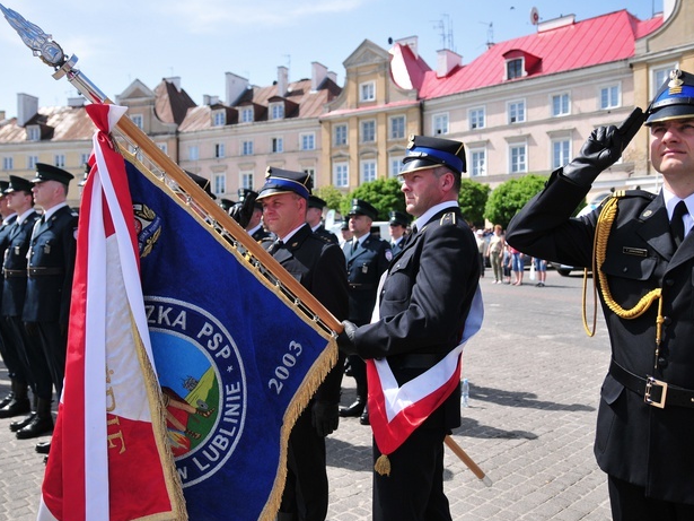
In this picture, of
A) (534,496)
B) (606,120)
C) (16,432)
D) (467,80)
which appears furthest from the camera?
(467,80)

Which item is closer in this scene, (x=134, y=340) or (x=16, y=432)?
(x=134, y=340)

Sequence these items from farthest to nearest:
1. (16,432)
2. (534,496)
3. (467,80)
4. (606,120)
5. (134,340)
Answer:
(467,80) → (606,120) → (16,432) → (534,496) → (134,340)

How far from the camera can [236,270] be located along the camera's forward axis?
2.75m

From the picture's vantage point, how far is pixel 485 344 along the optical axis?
10.4m

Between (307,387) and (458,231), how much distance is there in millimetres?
1005

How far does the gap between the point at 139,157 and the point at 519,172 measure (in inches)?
1538

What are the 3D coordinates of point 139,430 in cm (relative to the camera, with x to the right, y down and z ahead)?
(-89, 72, 252)

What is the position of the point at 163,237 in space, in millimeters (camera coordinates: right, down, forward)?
(-856, -105, 2746)

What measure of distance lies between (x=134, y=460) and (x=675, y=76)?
8.87 ft

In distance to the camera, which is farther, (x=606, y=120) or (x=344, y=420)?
(x=606, y=120)

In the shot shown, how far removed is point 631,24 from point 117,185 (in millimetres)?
41228

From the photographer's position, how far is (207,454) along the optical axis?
2.66 metres

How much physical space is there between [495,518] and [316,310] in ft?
7.19

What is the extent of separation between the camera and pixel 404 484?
2.61 meters

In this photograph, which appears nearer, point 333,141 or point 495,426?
point 495,426

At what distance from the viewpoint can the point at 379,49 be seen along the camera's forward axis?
45.4 metres

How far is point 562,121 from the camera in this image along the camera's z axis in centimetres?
3713

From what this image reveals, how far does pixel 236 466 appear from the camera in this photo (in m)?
2.65

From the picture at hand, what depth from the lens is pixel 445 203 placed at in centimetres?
295

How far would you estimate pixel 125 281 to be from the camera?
8.40ft

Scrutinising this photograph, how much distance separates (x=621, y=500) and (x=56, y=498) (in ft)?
7.45

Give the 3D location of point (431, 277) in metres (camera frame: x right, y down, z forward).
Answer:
(0.38, 0.07, 2.64)
